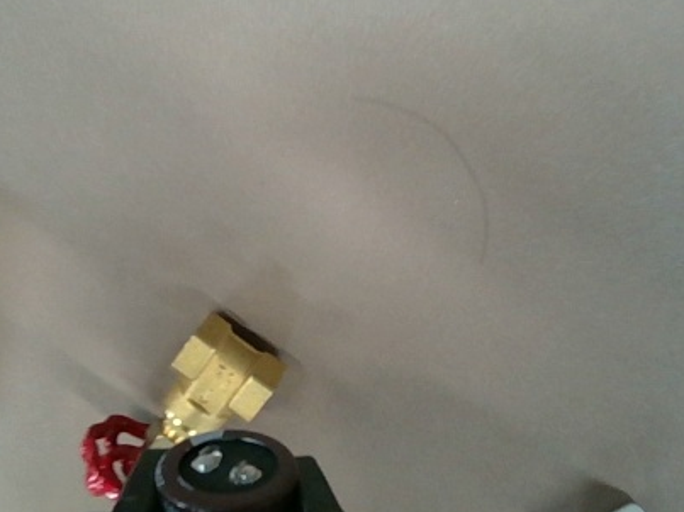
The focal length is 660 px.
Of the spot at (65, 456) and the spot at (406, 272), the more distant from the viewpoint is the spot at (65, 456).
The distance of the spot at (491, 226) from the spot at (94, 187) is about 5.3in.
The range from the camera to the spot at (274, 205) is 8.6in.
